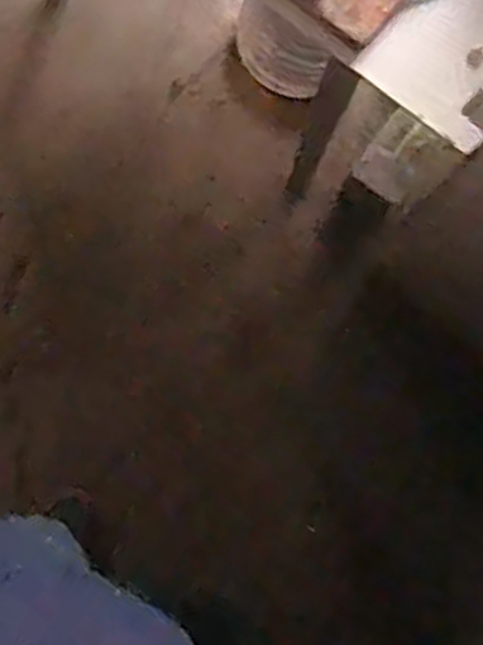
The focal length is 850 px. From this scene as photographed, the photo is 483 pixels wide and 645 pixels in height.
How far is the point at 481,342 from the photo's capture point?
4.383ft

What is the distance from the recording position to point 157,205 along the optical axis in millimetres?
1531

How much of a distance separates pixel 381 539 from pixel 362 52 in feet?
2.624

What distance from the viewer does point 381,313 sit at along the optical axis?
1425 millimetres

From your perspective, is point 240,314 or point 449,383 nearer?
point 449,383

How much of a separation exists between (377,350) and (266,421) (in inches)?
8.77

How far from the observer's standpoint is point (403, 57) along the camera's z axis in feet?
2.923

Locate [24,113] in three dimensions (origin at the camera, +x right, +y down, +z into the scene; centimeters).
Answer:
(-41.0, -39.4, 154.8)

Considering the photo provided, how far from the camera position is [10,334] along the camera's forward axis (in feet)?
4.965

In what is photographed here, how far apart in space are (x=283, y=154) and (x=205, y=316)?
0.319m

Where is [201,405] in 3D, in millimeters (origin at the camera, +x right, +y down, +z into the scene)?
(-70, 139, 1493)

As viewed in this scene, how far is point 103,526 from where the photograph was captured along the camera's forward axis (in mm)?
1475

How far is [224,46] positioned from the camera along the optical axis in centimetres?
151.3

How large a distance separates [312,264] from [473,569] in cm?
52.0

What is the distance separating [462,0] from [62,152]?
0.860m

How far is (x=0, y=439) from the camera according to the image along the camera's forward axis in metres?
1.453

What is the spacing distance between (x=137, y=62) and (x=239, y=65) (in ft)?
0.638

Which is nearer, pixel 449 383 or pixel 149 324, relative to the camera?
pixel 449 383

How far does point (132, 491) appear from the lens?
1.468 metres

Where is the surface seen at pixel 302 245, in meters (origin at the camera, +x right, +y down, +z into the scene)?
(0.106, -0.134, 1.484)
